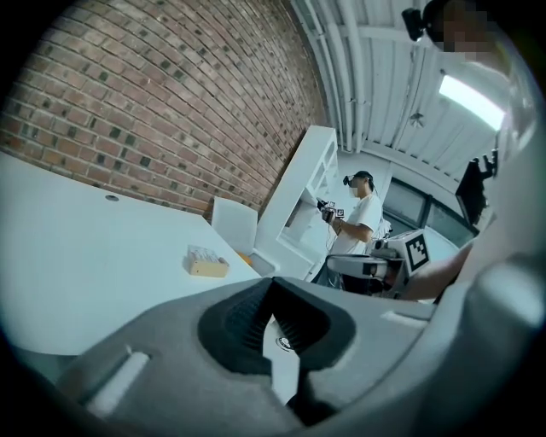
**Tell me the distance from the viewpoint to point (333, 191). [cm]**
202.4

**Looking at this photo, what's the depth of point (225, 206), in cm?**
83.4

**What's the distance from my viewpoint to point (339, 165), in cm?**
206.9

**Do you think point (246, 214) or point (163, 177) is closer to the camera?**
point (163, 177)

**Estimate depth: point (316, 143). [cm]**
106.9

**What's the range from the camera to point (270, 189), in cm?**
120.8

